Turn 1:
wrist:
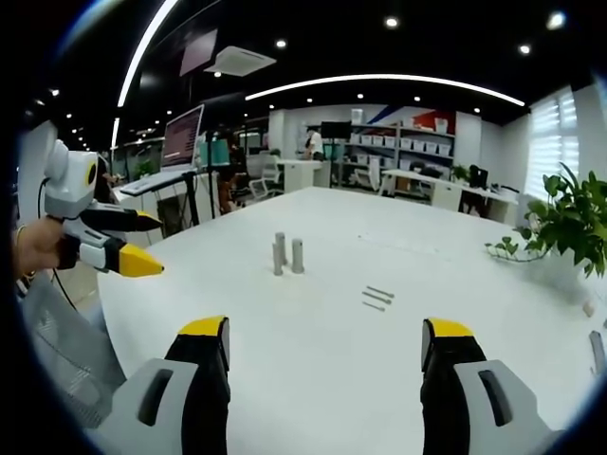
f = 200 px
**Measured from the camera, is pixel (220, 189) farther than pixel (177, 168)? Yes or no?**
yes

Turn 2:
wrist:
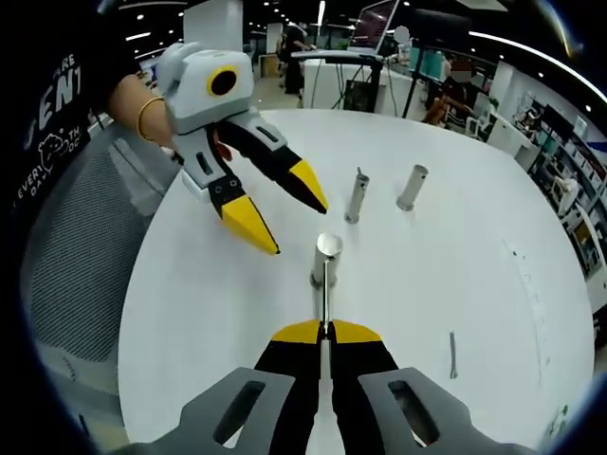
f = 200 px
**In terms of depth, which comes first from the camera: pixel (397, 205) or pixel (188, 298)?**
pixel (188, 298)

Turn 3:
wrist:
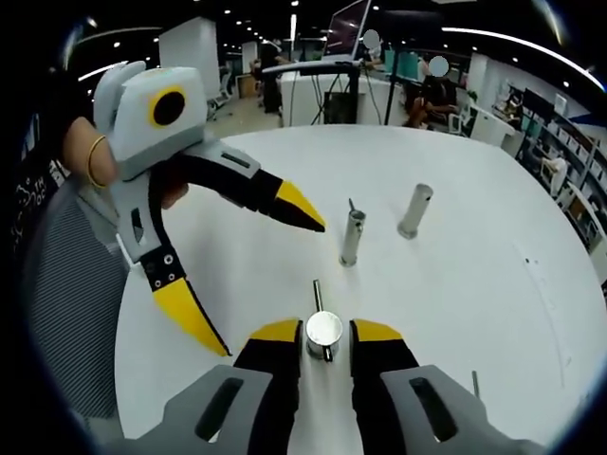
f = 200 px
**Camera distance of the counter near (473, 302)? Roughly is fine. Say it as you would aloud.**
sixteen centimetres

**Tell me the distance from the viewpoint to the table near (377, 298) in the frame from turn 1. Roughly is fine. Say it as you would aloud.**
thirty-one centimetres

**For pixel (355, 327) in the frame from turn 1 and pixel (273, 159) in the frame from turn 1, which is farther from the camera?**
pixel (273, 159) in the frame from turn 1

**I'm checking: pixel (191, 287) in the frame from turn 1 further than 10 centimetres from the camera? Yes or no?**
yes

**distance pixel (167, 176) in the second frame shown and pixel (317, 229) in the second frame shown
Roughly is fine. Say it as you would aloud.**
twenty-nine centimetres

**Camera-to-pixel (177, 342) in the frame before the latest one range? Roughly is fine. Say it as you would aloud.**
fourteen centimetres

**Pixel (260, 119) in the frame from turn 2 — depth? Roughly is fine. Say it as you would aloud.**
seventeen centimetres

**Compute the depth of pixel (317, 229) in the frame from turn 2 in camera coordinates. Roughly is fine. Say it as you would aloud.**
twenty-three centimetres

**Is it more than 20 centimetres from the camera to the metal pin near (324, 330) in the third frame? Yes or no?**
no

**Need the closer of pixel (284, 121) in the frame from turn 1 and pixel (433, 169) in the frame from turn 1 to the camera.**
pixel (433, 169) in the frame from turn 1

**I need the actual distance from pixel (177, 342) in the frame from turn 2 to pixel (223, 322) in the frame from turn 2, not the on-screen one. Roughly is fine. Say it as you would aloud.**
six centimetres

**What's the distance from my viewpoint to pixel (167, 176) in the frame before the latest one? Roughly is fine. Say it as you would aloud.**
twenty-eight centimetres

